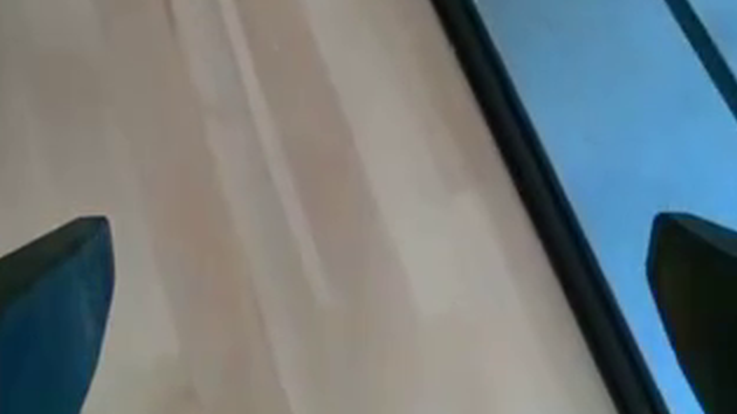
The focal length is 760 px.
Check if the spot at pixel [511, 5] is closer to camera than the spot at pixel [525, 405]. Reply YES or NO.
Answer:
NO.
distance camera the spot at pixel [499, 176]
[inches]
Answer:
20.3
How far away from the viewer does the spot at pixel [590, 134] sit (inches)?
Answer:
64.7
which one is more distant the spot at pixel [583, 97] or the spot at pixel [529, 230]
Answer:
spot at pixel [583, 97]
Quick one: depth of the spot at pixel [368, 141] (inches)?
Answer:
19.5
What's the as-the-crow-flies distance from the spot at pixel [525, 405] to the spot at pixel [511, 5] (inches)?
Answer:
54.2
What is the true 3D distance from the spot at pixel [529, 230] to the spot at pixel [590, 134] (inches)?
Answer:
47.4
